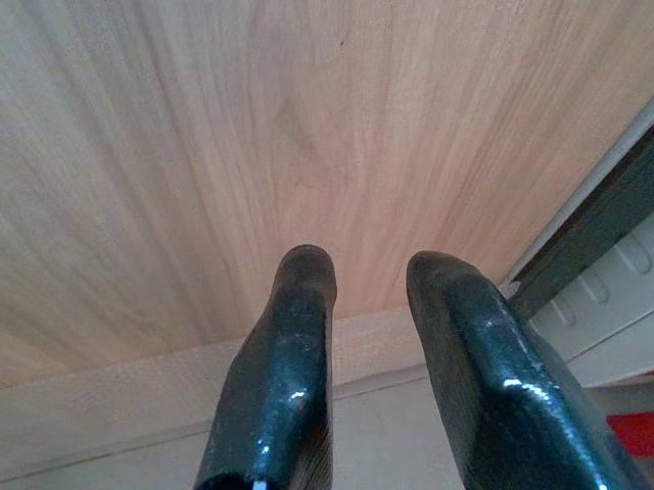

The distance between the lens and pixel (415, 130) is 0.259 meters.
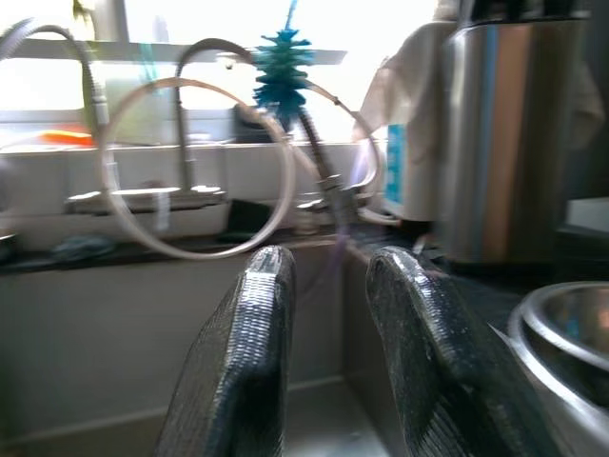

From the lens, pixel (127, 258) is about 0.467 meters away.
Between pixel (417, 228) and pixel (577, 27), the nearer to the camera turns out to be pixel (577, 27).
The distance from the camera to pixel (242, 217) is 0.536 meters.
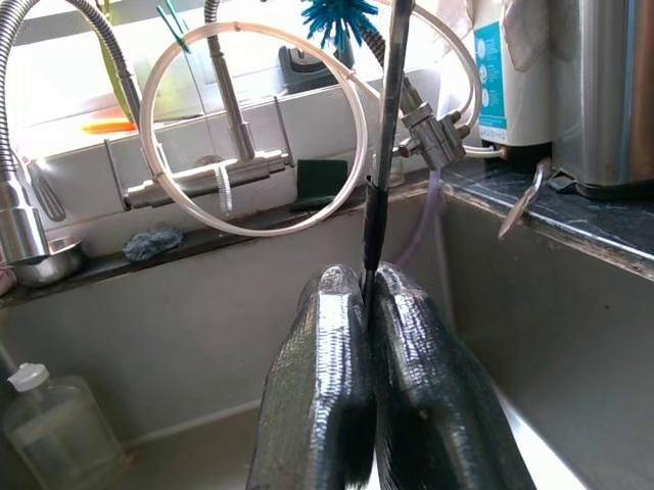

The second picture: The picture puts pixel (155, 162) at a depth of 0.505 meters.
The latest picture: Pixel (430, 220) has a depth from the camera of 0.484 meters.
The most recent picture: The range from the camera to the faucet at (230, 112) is 0.432 meters.
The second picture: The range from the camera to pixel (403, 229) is 0.519 meters.
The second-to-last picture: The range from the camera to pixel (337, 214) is 0.394 meters.
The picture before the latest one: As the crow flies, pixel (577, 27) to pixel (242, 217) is 0.422 meters.
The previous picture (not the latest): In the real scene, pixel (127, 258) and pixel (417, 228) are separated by 0.368 meters, point to point.
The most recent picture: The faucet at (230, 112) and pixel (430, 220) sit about 0.256 meters from each other.
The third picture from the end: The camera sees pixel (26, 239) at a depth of 0.253 meters.
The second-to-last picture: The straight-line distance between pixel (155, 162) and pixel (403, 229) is 0.345 meters.
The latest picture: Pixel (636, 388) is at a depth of 0.246 meters.
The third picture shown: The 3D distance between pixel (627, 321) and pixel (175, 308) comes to 0.417 meters.
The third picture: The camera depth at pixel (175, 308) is 0.465 meters.
